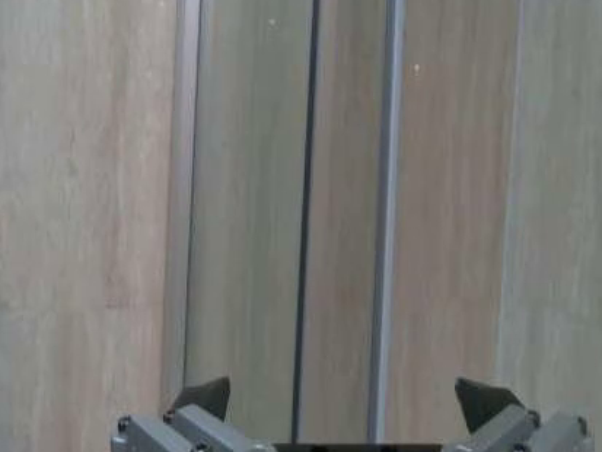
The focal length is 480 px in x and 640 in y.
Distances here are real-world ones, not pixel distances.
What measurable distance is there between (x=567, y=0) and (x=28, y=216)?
114.3 cm

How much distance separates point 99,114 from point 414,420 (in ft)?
2.625

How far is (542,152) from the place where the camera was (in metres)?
1.099

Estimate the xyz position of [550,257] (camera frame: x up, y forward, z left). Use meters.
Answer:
(-0.053, 1.065, -0.572)

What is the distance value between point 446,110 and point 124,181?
706 mm

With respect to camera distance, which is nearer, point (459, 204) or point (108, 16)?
point (108, 16)

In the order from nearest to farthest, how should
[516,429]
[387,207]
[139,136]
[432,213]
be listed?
[516,429]
[387,207]
[139,136]
[432,213]

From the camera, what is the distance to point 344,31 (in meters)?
0.931

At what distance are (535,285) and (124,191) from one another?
2.963 feet

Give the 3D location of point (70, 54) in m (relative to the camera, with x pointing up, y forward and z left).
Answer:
(0.186, 0.702, 0.332)

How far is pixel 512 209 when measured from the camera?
115.8 centimetres

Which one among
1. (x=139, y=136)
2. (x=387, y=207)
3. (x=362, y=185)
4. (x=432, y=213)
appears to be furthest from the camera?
(x=432, y=213)

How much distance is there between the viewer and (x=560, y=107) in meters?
1.073

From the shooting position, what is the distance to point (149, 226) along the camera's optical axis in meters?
0.762

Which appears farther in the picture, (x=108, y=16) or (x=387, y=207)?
(x=108, y=16)

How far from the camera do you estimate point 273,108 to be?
81.3 cm

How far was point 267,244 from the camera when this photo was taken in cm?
86.6

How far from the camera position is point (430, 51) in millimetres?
1047

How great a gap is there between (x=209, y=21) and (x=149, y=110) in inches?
5.51

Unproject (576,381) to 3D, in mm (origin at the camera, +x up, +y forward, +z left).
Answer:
(-251, 995, -594)

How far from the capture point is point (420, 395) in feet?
3.521

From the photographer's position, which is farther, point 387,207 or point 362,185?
point 362,185

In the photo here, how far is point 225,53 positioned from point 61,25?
0.774 feet
